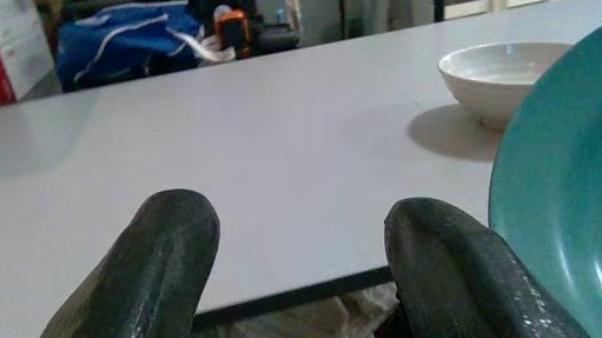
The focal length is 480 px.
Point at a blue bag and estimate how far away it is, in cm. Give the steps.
Location: (131, 41)
Opposite edges: (58, 55), (199, 28)
Apparent size = sqrt((199 - 58)^2 + (55 - 28)^2) = 144 px
True size: about 29.6 cm
Depth = focal length * true size / apparent size = 480 * 29.6 / 144 = 98.7 cm
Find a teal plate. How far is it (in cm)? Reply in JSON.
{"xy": [562, 179], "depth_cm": 20.5}
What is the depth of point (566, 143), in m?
0.209
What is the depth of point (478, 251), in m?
0.072
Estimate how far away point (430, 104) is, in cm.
54.3
